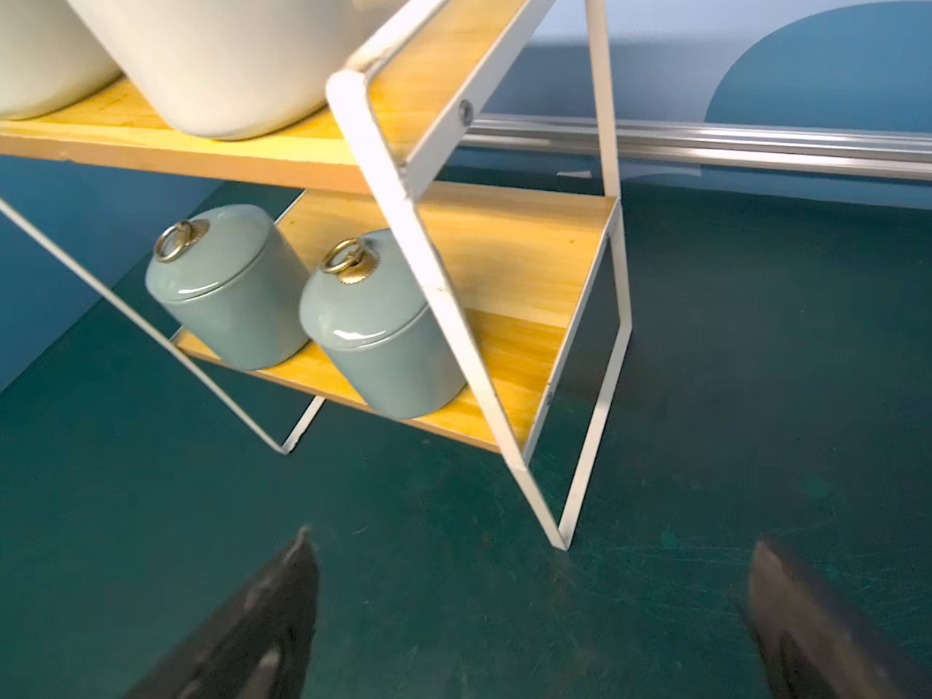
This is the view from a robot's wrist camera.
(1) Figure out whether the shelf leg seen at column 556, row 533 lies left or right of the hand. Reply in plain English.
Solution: Right!
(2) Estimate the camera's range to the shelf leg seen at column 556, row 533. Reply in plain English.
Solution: Depth: 35.8 centimetres.
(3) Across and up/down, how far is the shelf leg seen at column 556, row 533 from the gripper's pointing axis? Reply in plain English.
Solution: You'd move 2.1 centimetres right and 21.3 centimetres down.
